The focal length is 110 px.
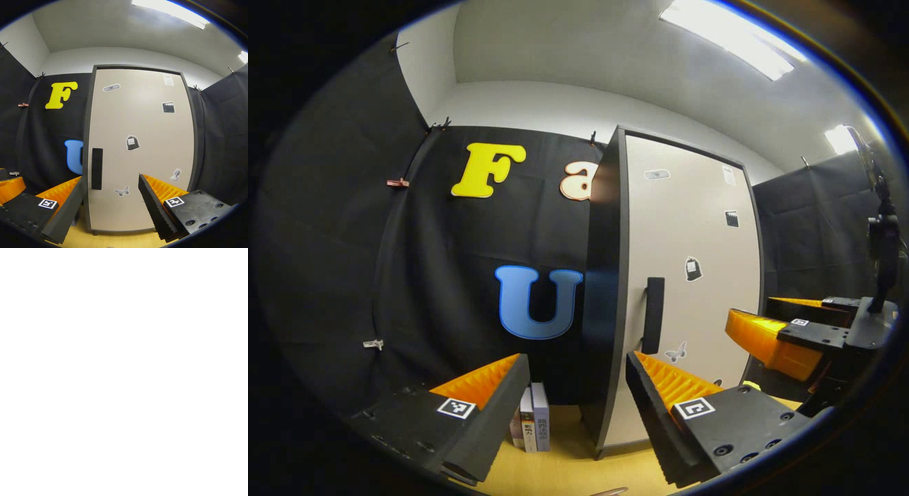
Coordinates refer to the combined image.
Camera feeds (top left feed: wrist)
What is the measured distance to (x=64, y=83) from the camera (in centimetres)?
92.7

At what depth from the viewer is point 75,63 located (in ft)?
3.86

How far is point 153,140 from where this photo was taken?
33.4 cm

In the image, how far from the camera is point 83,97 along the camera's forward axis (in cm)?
90.8

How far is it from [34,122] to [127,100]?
938mm

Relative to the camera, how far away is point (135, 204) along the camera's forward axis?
0.28m

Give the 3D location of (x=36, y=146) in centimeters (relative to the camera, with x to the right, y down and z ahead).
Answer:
(-76.7, 22.7, 73.3)

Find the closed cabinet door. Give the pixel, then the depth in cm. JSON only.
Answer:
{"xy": [140, 148], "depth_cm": 32.7}

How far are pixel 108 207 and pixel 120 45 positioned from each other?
6.915 feet

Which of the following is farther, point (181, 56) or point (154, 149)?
point (181, 56)

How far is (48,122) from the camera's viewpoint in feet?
2.65

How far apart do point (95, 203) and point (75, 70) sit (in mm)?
1475

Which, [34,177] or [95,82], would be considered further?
[34,177]

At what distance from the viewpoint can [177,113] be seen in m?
0.36

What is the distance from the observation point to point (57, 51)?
1253 millimetres

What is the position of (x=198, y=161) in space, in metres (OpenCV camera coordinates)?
(0.827, 0.444, 0.940)

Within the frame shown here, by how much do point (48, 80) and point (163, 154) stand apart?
129.7cm

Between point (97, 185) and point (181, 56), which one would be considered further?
point (181, 56)
